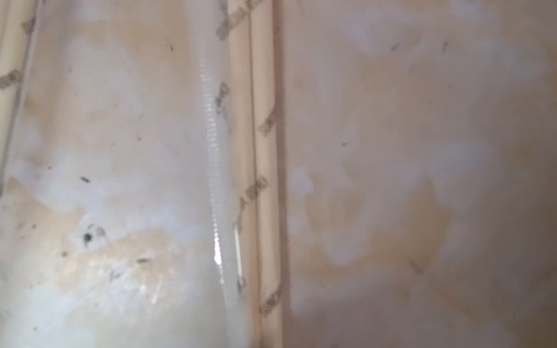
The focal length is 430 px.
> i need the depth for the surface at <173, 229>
9.9 cm
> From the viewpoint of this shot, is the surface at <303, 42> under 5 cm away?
nope
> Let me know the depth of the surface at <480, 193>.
10.0 cm
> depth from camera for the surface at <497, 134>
9.9 cm
